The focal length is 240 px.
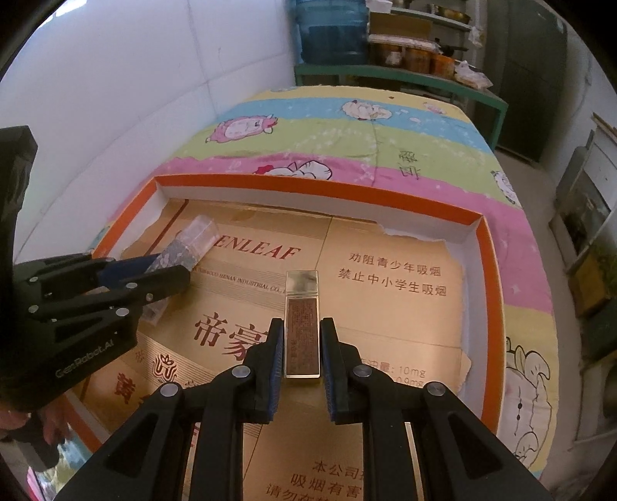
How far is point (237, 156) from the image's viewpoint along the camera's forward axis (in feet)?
0.851

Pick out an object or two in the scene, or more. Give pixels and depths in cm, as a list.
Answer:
- slim gold box [302,324]: 11.2 cm
- floral box [189,241]: 15.4 cm

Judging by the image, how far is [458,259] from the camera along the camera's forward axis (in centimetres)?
14.5

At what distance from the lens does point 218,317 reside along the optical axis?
0.137 m

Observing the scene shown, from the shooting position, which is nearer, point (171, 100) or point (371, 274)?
point (371, 274)

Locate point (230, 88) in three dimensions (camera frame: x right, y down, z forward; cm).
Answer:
(-16.4, -39.1, 40.5)

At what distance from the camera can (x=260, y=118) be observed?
0.336 metres

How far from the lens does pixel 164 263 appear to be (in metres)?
0.142

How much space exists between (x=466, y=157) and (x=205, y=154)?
0.345m

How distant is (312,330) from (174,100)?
415mm

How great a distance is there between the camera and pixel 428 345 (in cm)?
11.7

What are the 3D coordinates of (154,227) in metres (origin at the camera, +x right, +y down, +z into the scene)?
(-0.147, -0.036, 0.199)

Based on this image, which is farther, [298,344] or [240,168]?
[240,168]

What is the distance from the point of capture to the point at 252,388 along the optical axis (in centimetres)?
7.2

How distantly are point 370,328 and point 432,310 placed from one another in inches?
1.66

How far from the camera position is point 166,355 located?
0.124 m

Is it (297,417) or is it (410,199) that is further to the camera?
(410,199)

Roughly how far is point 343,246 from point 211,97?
433 mm
